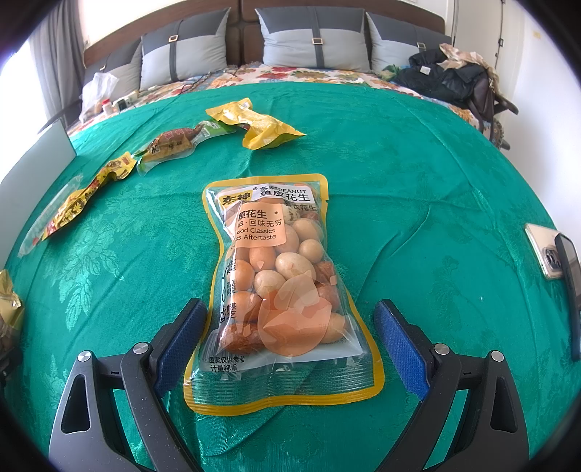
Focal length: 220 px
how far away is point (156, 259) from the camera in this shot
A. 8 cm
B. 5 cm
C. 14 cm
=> C
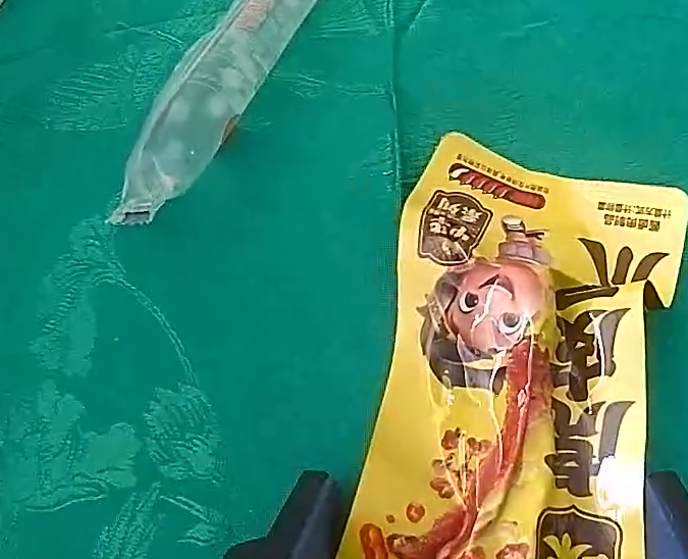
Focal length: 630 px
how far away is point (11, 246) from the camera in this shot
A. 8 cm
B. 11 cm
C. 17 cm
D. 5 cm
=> C
